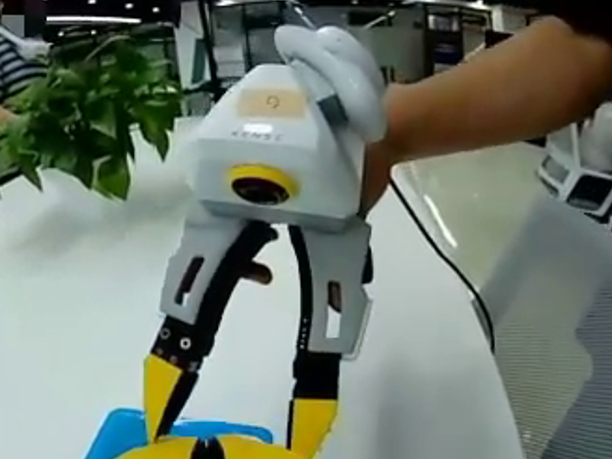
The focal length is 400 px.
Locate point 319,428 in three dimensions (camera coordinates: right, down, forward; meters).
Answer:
(0.010, 0.091, 0.167)

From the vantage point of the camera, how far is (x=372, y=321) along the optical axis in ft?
1.418

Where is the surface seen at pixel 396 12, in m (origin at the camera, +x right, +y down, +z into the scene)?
(1.582, -3.307, 5.360)

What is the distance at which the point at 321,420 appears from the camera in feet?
0.553

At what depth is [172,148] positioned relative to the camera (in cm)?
120.7

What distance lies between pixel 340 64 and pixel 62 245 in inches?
25.21

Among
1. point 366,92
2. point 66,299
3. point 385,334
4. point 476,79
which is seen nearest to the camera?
point 366,92

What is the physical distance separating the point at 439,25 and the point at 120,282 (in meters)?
6.299

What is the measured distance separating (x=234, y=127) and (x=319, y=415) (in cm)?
13.0

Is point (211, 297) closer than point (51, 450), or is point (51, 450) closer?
point (211, 297)

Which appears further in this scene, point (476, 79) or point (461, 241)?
point (461, 241)

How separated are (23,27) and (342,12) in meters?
5.284

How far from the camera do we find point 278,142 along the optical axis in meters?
0.135

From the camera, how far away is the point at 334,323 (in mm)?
182

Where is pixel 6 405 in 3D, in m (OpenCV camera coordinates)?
(-0.286, 0.175, 0.276)

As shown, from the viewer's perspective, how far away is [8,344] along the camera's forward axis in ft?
1.174

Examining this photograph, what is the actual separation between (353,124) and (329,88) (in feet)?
0.055

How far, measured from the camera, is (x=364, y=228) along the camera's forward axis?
19.3cm

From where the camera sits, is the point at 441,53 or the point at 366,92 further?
the point at 441,53

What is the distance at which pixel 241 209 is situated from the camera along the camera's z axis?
18.5 cm

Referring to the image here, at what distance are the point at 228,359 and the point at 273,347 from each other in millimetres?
48

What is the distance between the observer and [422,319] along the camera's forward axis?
17.19 inches

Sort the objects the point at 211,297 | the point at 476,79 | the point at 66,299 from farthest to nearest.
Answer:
the point at 66,299 > the point at 476,79 > the point at 211,297
